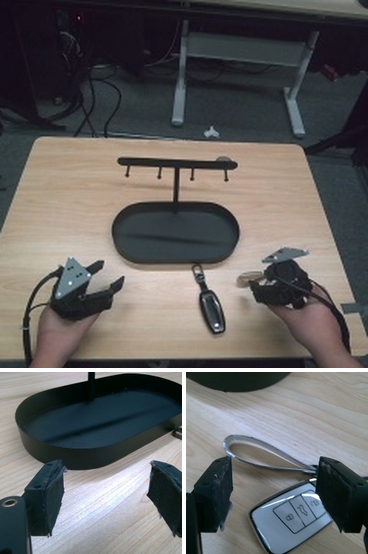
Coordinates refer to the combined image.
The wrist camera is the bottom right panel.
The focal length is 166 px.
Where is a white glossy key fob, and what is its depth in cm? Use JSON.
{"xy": [293, 521], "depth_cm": 11.8}
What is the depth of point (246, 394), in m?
0.160
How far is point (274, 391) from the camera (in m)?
0.164
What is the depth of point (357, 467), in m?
0.151
